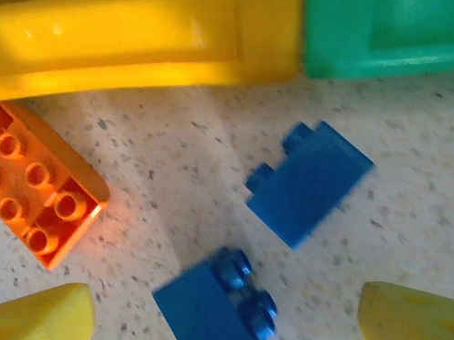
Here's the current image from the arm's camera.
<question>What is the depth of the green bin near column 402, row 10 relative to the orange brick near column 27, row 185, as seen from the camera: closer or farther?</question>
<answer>closer</answer>
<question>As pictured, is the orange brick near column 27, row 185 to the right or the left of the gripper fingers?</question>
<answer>left</answer>
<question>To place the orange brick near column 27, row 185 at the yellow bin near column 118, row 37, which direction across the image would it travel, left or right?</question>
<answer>right</answer>
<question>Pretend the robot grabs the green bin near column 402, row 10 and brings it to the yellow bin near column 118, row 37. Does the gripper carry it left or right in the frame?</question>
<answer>left</answer>
